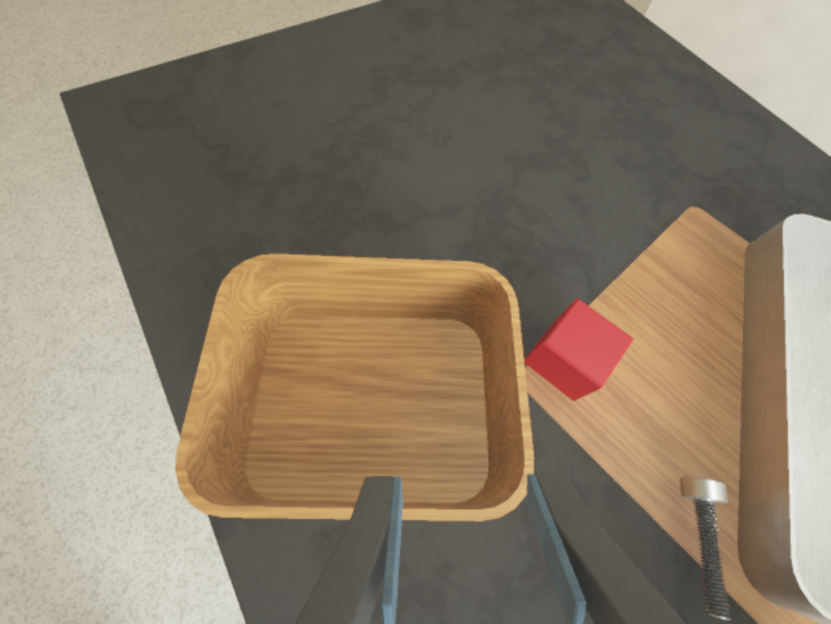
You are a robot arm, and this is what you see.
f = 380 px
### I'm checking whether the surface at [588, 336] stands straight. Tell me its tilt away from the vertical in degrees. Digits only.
90

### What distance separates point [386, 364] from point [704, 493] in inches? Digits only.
8.1

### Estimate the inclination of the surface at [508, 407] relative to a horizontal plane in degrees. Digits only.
90

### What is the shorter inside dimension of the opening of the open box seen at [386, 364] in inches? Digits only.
4.7

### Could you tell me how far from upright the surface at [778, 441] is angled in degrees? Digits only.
0

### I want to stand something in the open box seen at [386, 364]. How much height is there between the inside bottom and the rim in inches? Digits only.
2.9

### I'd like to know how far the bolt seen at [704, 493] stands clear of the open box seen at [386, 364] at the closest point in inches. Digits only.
4.5

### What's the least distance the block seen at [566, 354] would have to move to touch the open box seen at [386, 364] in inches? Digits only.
1.0

